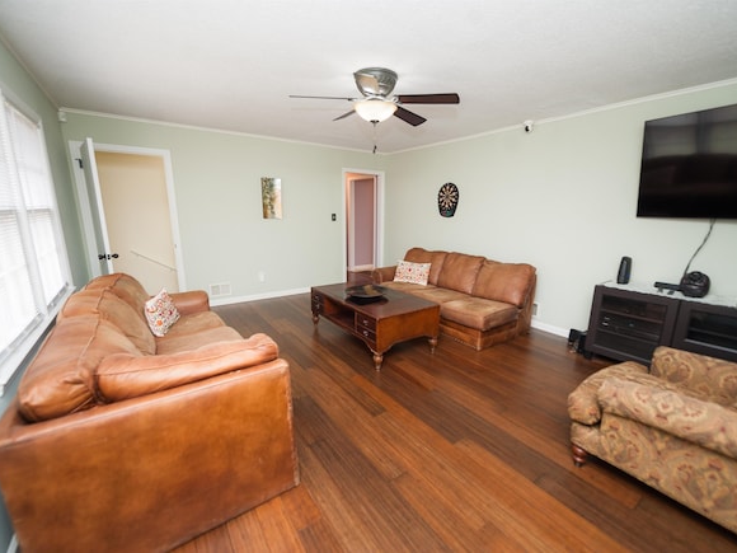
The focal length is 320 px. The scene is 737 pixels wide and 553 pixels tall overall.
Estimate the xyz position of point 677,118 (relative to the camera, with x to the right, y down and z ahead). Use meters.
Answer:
(2.60, -1.32, 2.54)

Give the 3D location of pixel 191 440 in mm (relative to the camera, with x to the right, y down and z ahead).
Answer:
(-742, 690, 1368)

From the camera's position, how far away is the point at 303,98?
122 inches

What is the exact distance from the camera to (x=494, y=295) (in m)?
3.80

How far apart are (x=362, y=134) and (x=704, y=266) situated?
4.05m

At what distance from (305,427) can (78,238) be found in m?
3.44

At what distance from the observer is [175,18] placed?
1857mm

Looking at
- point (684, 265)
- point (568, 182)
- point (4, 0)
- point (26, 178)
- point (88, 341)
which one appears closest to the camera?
point (88, 341)

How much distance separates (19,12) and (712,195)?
16.0ft

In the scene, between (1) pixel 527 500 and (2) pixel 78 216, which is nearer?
(1) pixel 527 500

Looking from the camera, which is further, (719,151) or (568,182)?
(568,182)

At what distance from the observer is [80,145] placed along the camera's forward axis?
369cm

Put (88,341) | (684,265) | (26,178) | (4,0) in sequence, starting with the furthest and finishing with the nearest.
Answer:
(684,265)
(26,178)
(4,0)
(88,341)

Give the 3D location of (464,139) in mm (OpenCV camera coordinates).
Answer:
(1395, -1981, 4506)

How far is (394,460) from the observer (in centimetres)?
190

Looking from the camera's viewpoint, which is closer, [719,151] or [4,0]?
[4,0]

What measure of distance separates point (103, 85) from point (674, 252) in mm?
5437

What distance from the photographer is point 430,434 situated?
2.12m

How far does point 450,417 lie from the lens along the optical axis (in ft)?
7.50

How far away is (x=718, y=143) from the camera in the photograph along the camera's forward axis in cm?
238

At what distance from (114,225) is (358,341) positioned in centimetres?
397

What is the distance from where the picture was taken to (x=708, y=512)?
136cm

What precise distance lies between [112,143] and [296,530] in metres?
4.60
